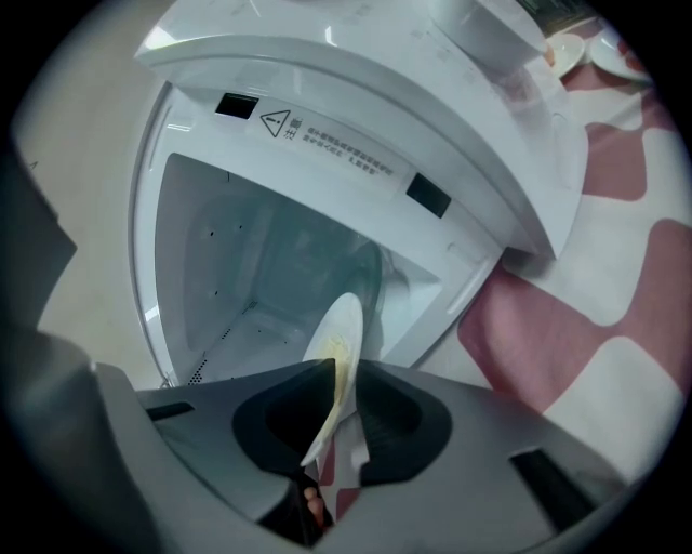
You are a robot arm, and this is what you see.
what depth is pixel x=361, y=228 at
Round it. Tell me briefly.
Depth: 0.07 m.
Out of pixel x=338, y=278 and pixel x=490, y=223, which is closer in? Answer in a sentence.
Pixel x=490, y=223 is closer.
Which is farther out, pixel x=288, y=342 or pixel x=361, y=377? Answer in a sentence.
It's pixel x=288, y=342.
Is pixel x=478, y=298 more remote from the camera than pixel x=324, y=274?
nope
